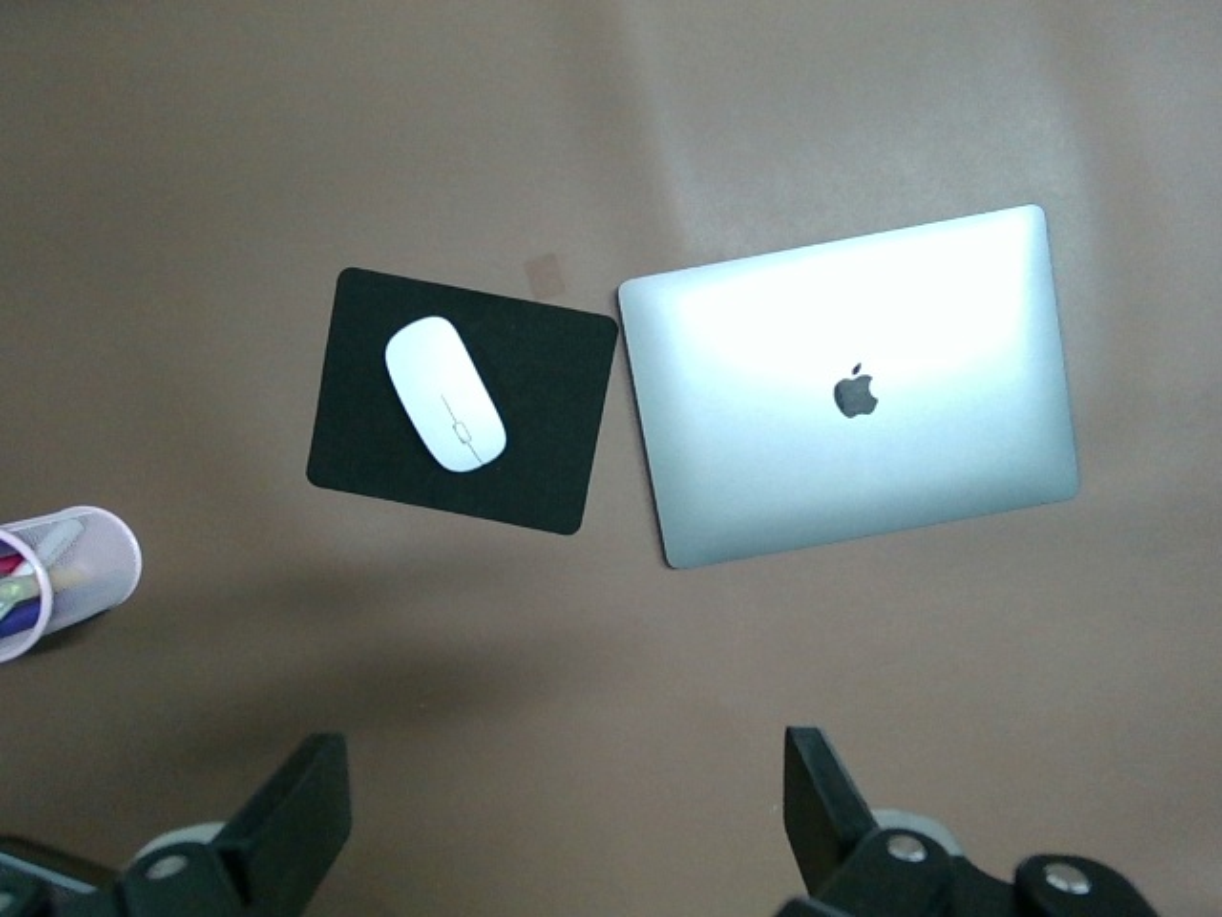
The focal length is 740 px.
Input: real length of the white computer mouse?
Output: ~11.0 cm
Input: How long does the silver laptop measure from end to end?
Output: ~30.0 cm
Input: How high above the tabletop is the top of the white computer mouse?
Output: ~2.4 cm
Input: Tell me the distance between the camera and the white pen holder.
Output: ~51.5 cm
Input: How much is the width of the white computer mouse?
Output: ~5.7 cm
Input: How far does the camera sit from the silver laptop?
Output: ~52.3 cm
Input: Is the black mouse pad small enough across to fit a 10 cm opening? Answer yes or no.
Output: No
